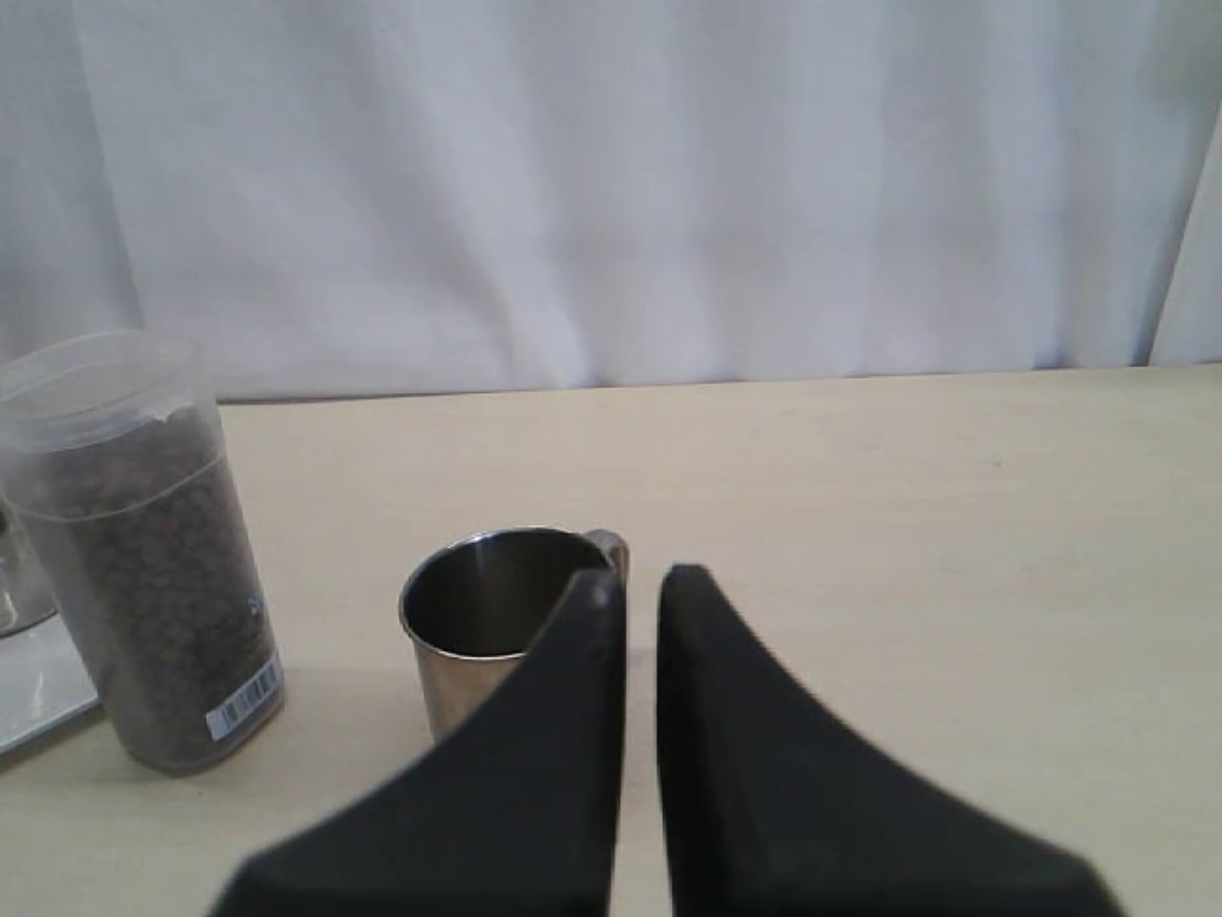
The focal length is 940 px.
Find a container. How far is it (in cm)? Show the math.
Pixel: (151, 553)
Opposite edges: (82, 340), (188, 774)
Size in the image = √((188 - 82)² + (774 - 340)²) = 447 px
Actual size ≈ 18.4 cm
Depth = focal length · actual size / size in the image = 940 · 18.4 / 447 = 38.7 cm
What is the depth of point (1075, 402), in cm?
62.5
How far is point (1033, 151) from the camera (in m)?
0.574
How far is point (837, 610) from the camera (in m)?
0.451
